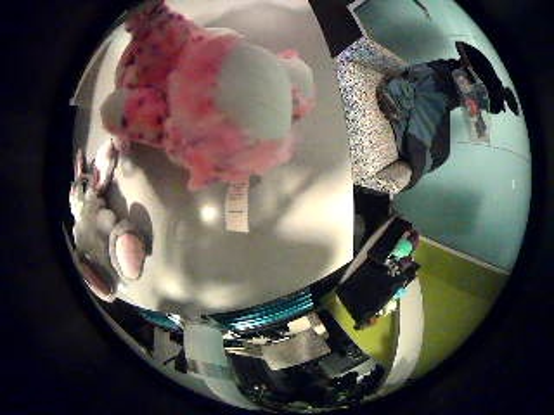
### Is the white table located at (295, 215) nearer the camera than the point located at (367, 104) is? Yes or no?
Yes.

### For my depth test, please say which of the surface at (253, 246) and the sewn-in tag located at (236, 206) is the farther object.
The surface at (253, 246).

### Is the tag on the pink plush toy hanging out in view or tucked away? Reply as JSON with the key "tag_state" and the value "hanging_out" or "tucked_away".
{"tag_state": "hanging_out"}

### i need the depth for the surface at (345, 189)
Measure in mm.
165 millimeters.

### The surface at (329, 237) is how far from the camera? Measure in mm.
168 millimeters.

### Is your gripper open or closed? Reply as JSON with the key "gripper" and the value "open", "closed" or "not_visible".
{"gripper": "not_visible"}

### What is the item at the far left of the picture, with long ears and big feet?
a plush bunny toy

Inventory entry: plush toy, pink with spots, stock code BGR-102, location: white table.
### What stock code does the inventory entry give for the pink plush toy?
BGR-102

